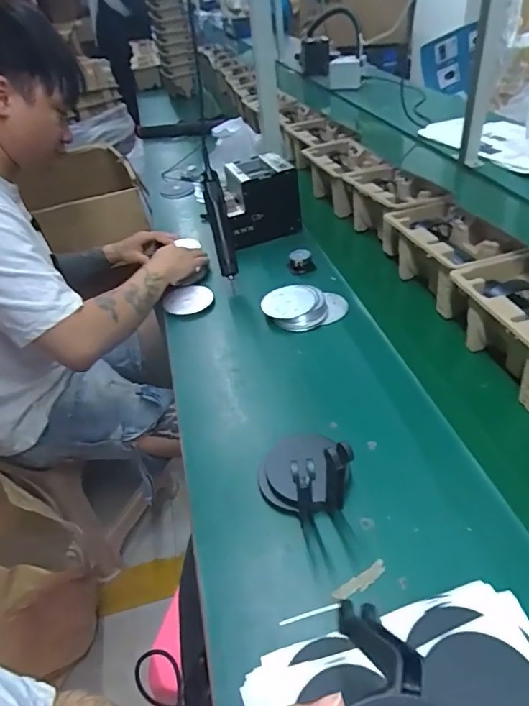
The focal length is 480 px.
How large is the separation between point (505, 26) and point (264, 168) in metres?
1.89

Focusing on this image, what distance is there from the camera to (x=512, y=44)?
7.450 ft

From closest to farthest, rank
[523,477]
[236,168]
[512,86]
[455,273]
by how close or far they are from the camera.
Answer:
[523,477]
[455,273]
[236,168]
[512,86]

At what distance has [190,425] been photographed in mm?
677

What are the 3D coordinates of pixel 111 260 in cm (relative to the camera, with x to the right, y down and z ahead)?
(-35.5, -21.4, 110.1)

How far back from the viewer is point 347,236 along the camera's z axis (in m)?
1.17

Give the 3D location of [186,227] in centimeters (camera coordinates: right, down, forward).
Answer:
(-19.1, -30.6, 116.3)

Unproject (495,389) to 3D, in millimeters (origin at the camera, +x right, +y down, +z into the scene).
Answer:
(331, 52, 682)

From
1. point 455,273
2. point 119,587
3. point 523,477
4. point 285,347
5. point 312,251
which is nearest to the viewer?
point 523,477

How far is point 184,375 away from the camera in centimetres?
78.3

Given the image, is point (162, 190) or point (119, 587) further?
point (162, 190)

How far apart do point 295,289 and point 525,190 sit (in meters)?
0.86

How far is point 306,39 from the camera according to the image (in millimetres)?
2496

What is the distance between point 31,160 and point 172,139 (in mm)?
1050

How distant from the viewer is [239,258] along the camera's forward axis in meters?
1.03

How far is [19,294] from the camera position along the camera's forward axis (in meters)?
0.70

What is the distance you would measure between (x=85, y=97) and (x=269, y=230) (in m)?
1.58

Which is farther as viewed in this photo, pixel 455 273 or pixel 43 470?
pixel 43 470

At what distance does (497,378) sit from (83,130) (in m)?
2.31

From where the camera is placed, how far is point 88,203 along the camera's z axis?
3.996 feet

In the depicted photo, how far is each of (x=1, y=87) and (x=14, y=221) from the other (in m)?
0.23

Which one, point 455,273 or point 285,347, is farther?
point 285,347

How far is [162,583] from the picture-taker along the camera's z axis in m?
1.25
